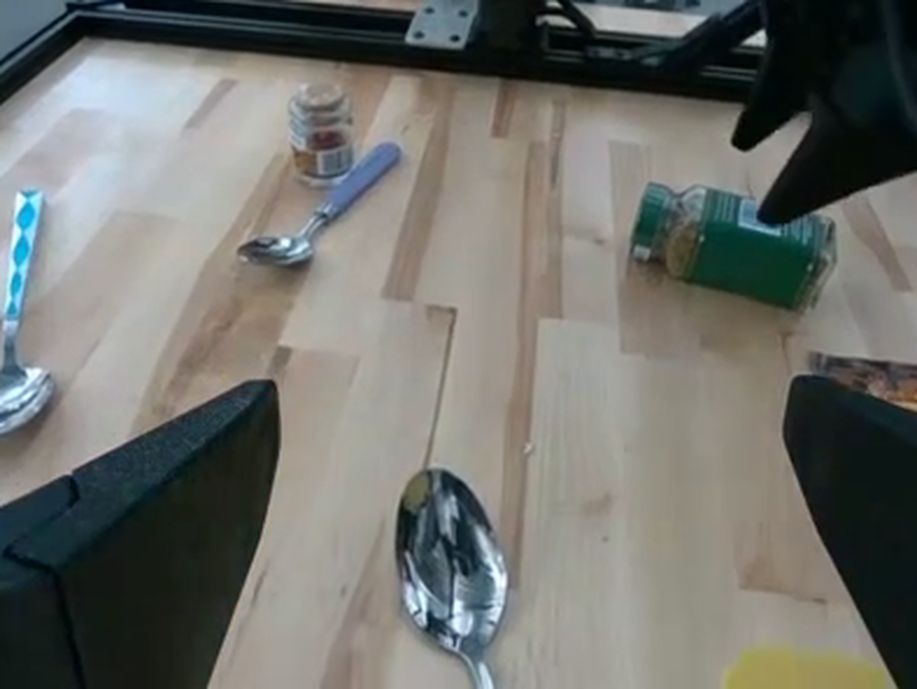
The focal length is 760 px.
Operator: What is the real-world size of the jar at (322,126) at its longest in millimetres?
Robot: 63
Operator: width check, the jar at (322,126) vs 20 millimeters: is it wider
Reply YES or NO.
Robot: YES
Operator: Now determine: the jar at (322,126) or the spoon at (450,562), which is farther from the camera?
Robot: jar
